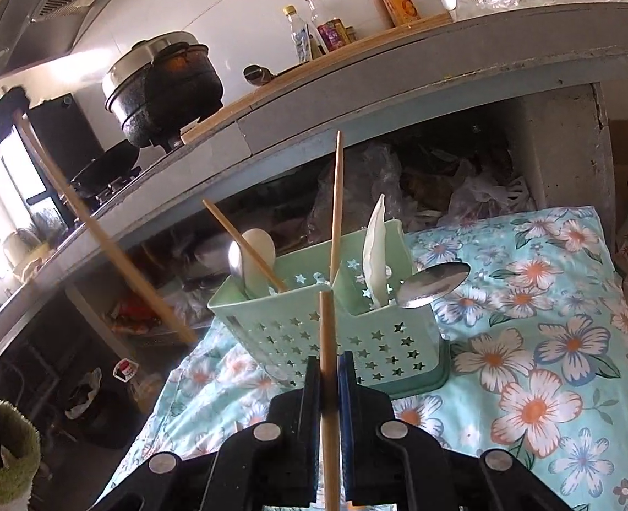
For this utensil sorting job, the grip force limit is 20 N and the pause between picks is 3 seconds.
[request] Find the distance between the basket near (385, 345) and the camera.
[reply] 25.5 centimeters
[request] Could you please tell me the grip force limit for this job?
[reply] 20 N
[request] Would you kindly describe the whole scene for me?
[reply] This is a kitchen seen at a tilt, with a utensil basket standing on a flowered cloth and a thin wooden stick in front of the black gripper. Behind it runs a long counter with a dark pot and some bottles on top, and plastic bags are stored underneath.
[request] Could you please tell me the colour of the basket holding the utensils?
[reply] Pale green
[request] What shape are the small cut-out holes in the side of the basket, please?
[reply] The holes are shaped like stars.
